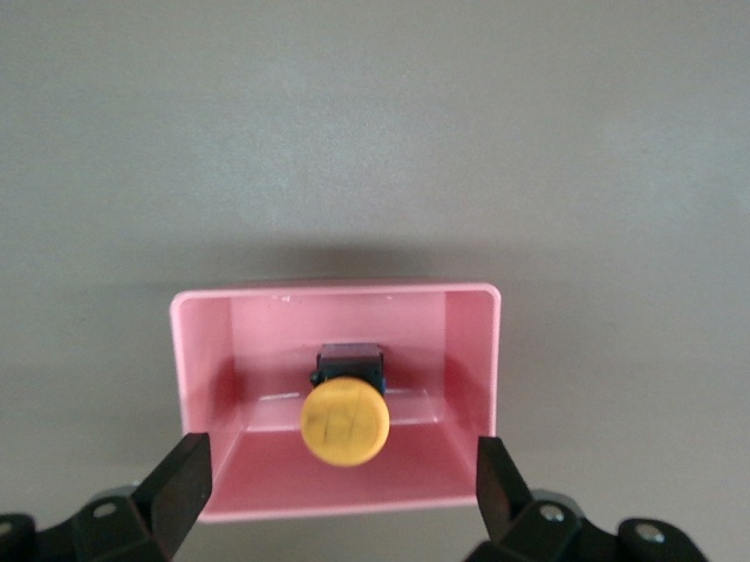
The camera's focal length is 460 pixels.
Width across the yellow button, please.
3.8 centimeters

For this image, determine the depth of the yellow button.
19.3 centimeters

